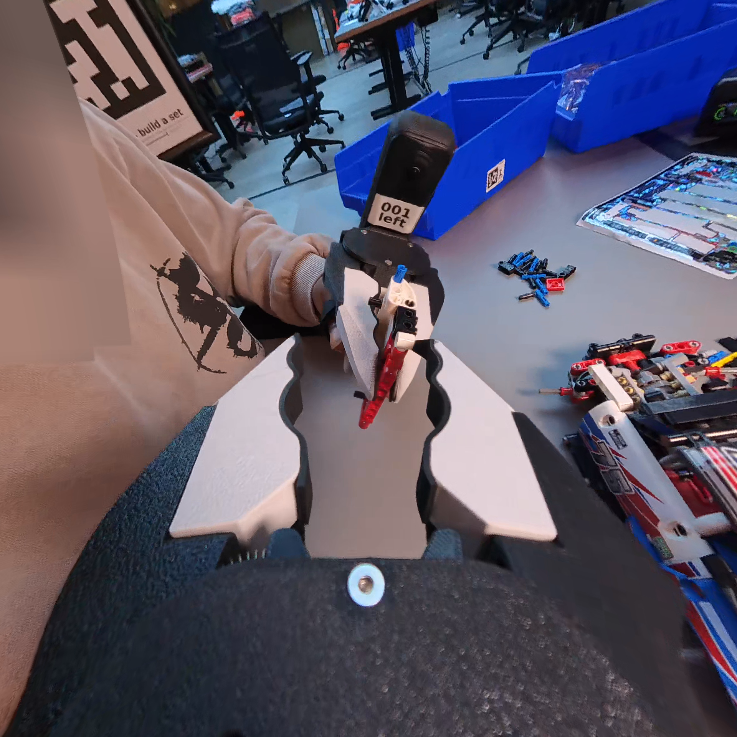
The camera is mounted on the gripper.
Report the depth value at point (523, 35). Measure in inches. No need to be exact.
Estimated at 129 in.
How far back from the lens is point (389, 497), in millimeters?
That's 251 mm.
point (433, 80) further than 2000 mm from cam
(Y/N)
Y
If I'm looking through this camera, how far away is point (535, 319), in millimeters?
It's 318 mm away.
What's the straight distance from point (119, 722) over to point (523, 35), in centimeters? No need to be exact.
Around 512 cm.
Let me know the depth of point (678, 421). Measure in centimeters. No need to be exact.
About 18 cm from the camera.
